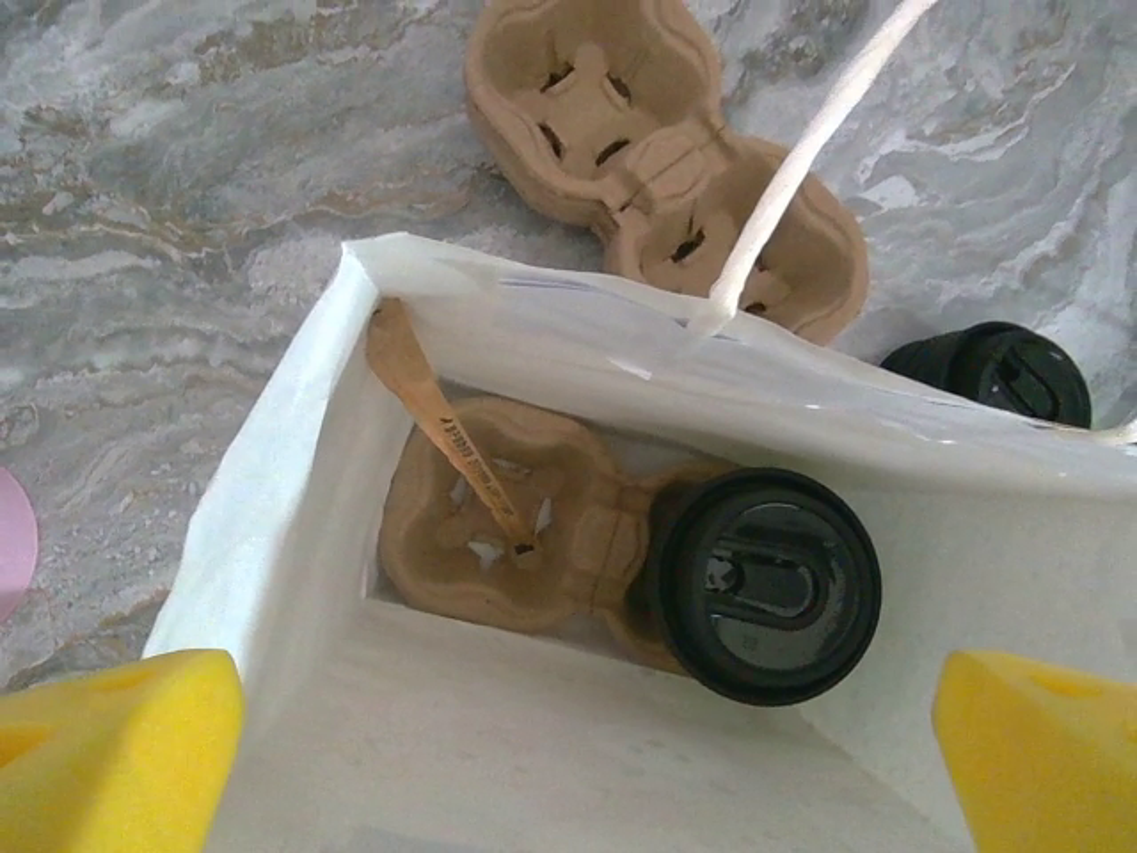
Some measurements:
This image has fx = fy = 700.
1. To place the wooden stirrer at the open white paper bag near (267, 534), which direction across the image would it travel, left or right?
Left
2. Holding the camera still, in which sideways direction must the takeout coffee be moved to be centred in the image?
Left
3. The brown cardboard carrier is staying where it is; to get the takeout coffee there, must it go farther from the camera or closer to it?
Farther
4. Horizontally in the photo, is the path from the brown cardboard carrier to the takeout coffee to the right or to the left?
Right
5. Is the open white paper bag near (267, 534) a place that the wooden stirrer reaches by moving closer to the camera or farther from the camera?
Closer
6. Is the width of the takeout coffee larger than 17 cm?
No
